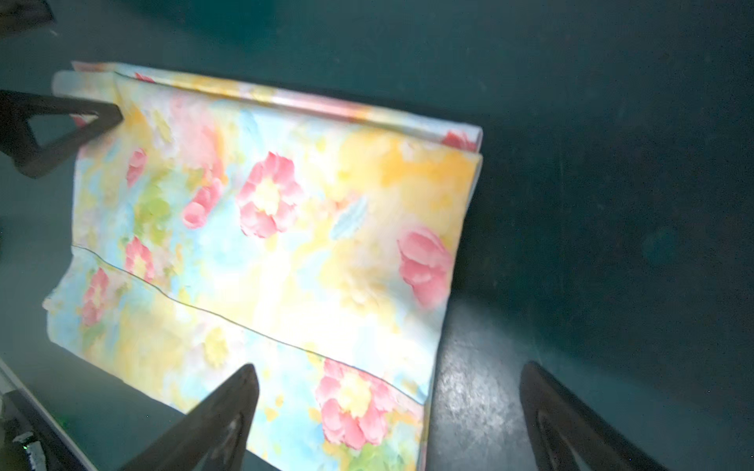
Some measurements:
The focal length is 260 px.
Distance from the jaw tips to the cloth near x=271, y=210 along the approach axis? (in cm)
~8.9cm
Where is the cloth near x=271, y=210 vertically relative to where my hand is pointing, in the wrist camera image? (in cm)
2.4cm up
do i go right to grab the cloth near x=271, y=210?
no
